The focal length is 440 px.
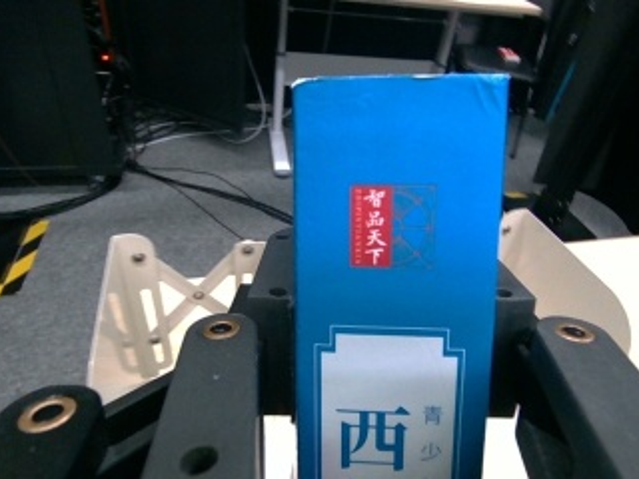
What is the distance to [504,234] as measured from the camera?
1.269 feet

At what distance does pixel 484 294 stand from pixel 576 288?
0.311m

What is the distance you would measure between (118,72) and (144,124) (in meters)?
0.257

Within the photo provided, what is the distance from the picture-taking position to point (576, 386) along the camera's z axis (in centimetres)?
6.0

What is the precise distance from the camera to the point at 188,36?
5.584 ft

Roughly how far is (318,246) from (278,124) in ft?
6.709

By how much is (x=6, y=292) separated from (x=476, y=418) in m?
1.471

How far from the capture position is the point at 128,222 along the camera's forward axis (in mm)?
1509

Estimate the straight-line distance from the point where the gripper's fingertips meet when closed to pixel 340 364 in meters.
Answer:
0.043

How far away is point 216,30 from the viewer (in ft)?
5.422

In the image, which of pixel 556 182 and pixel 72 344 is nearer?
pixel 72 344

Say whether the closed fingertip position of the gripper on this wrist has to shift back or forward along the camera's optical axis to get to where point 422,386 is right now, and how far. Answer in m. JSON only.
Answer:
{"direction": "back", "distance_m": 0.040}

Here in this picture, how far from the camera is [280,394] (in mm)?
83

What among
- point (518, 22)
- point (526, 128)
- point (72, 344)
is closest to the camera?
point (72, 344)

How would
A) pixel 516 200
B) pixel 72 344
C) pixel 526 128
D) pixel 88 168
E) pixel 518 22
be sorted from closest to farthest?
pixel 72 344 → pixel 88 168 → pixel 516 200 → pixel 518 22 → pixel 526 128

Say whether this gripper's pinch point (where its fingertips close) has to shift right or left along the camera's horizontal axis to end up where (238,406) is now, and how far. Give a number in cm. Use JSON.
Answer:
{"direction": "left", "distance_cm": 2.4}

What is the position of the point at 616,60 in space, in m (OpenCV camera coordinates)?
(0.926, -0.558, 1.315)

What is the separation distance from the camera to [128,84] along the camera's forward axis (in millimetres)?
1894

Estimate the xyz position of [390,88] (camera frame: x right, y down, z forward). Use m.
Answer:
(0.011, -0.023, 0.065)

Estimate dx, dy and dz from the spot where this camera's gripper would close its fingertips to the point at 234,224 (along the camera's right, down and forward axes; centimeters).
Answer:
(-31.5, -6.1, 145.0)

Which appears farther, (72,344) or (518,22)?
(518,22)

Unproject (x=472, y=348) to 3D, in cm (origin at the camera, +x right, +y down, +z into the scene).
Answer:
(2.5, 1.8, 7.1)

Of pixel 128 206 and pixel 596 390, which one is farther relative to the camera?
pixel 128 206

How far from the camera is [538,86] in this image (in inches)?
87.14

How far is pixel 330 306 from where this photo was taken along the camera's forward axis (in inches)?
2.82

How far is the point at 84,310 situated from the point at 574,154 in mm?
1676
